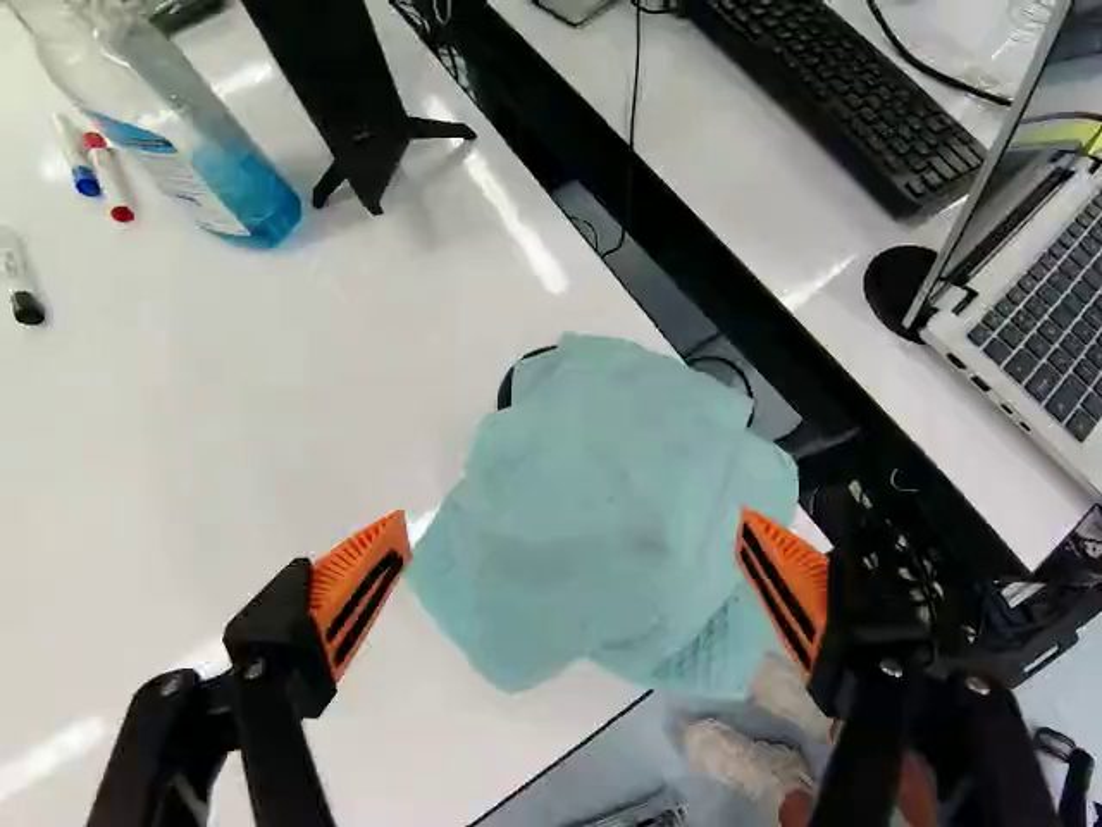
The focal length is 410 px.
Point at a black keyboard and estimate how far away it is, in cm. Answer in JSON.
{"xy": [844, 97], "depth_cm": 33.8}
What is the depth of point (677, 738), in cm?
87.7
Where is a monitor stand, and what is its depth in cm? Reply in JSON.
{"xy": [355, 104], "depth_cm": 25.1}
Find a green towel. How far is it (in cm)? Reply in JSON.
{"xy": [594, 498], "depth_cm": 23.2}
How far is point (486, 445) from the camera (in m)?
0.244
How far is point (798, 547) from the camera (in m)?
0.144
